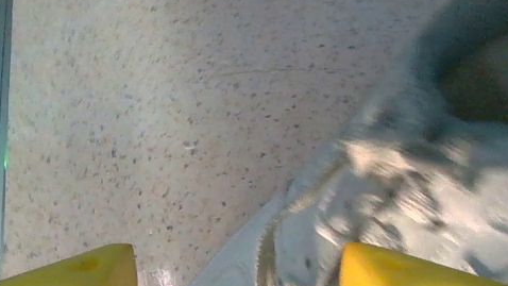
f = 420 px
With the gripper as reference, the shoe sits to the right.
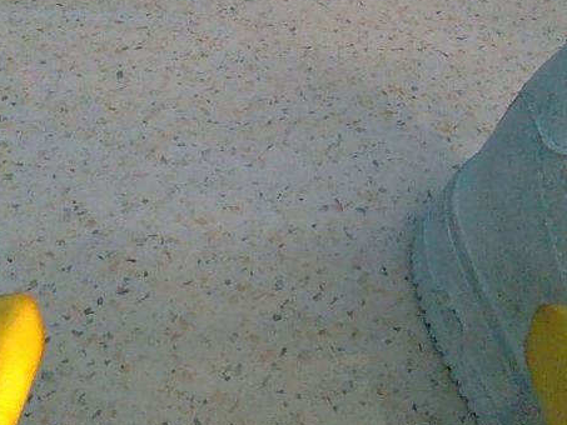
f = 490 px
With the gripper as reference, the shoe near [558, 214] sits to the right.
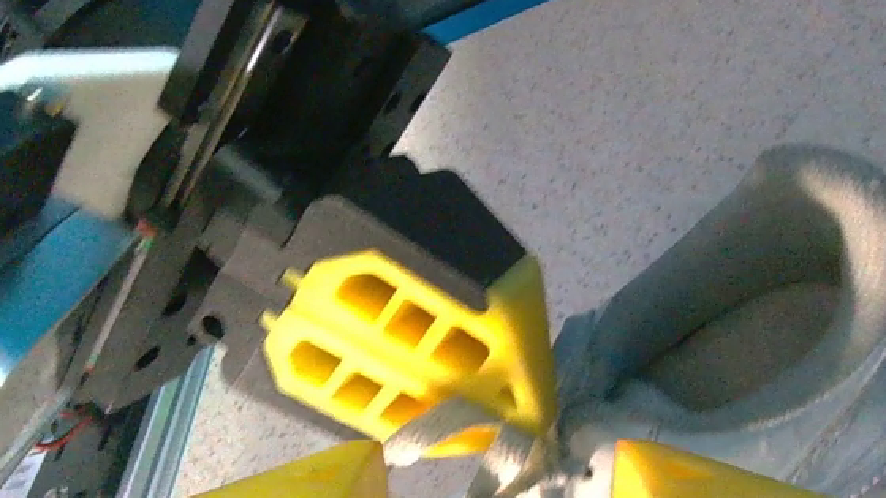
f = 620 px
With the gripper as reference, the shoe near [760, 353] sits to the right.
